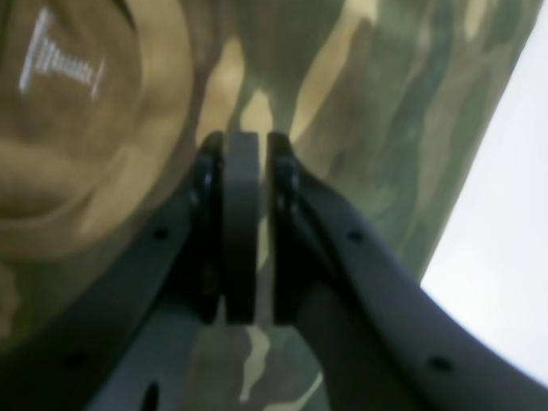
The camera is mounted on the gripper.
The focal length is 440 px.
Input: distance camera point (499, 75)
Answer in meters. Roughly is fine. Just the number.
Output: 0.19
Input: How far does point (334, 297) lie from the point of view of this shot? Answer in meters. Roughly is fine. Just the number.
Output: 0.08
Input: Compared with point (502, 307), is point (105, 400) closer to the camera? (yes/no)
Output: yes
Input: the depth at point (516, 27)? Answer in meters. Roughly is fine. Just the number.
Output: 0.19
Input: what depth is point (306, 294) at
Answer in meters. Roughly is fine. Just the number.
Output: 0.09
